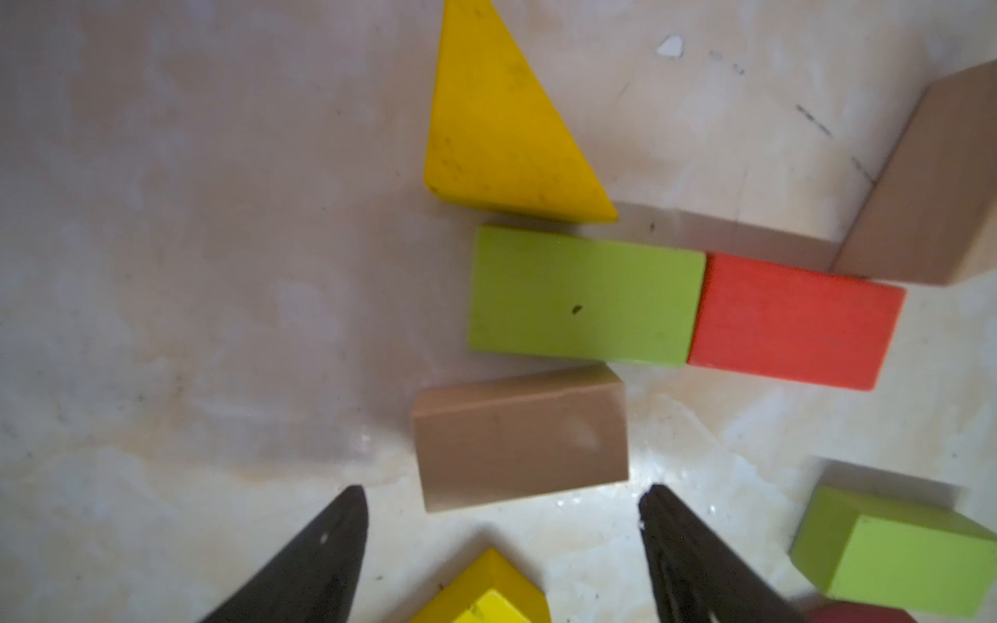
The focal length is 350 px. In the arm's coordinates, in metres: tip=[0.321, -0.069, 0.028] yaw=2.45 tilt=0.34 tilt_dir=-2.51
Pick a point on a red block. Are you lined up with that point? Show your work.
Red block: pixel (794, 323)
Where the gripper would land: (503, 495)
Gap right in the picture: about 0.080 m
Gap up in the picture: about 0.046 m
Picture right, in the arm's axes = (cos(yaw), sin(yaw)) = (cos(2.45), sin(2.45)) = (-0.770, 0.638)
Picture up, in the arm's axes = (-sin(yaw), cos(yaw)) = (-0.638, -0.770)
Move = gap right * picture right + gap up * picture up = 0.080 * (-0.770, 0.638) + 0.046 * (-0.638, -0.770) = (-0.091, 0.016) m
New position = tip + move = (0.321, -0.069) + (-0.091, 0.016) = (0.230, -0.053) m
Length of the move = sqrt((-0.091)^2 + 0.016^2) = 0.092 m
Lined up (within 0.02 m)? 0.092 >= 0.02, so no
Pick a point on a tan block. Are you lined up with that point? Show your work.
Tan block: pixel (517, 436)
Where the gripper would land: (503, 495)
Gap right in the picture: about 0.004 m
Gap up in the picture: about 0.017 m
Picture right, in the arm's axes = (cos(yaw), sin(yaw)) = (cos(2.45), sin(2.45)) = (-0.770, 0.638)
Picture up, in the arm's axes = (-sin(yaw), cos(yaw)) = (-0.638, -0.770)
Move = gap right * picture right + gap up * picture up = 0.004 * (-0.770, 0.638) + 0.017 * (-0.638, -0.770) = (-0.014, -0.011) m
New position = tip + move = (0.321, -0.069) + (-0.014, -0.011) = (0.307, -0.080) m
Length of the move = sqrt((-0.014)^2 + (-0.011)^2) = 0.018 m
Lined up (within 0.02 m)? 0.018 < 0.02, so yes
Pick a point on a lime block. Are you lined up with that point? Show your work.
Lime block: pixel (583, 297)
Where the gripper would land: (503, 495)
Gap right in the picture: about 0.021 m
Gap up in the picture: about 0.053 m
Picture right, in the arm's axes = (cos(yaw), sin(yaw)) = (cos(2.45), sin(2.45)) = (-0.770, 0.638)
Picture up, in the arm's axes = (-sin(yaw), cos(yaw)) = (-0.638, -0.770)
Move = gap right * picture right + gap up * picture up = 0.021 * (-0.770, 0.638) + 0.053 * (-0.638, -0.770) = (-0.050, -0.027) m
New position = tip + move = (0.321, -0.069) + (-0.050, -0.027) = (0.271, -0.096) m
Length of the move = sqrt((-0.050)^2 + (-0.027)^2) = 0.057 m
Lined up (within 0.02 m)? 0.057 >= 0.02, so no
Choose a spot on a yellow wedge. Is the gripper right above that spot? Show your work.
Yellow wedge: pixel (496, 124)
Where the gripper would land: (503, 495)
Gap right in the picture: about -0.002 m
Gap up in the picture: about 0.088 m
Picture right, in the arm's axes = (cos(yaw), sin(yaw)) = (cos(2.45), sin(2.45)) = (-0.770, 0.638)
Picture up, in the arm's axes = (-sin(yaw), cos(yaw)) = (-0.638, -0.770)
Move = gap right * picture right + gap up * picture up = -0.002 * (-0.770, 0.638) + 0.088 * (-0.638, -0.770) = (-0.055, -0.069) m
New position = tip + move = (0.321, -0.069) + (-0.055, -0.069) = (0.266, -0.138) m
Length of the move = sqrt((-0.055)^2 + (-0.069)^2) = 0.088 m
Lined up (within 0.02 m)? 0.088 >= 0.02, so no
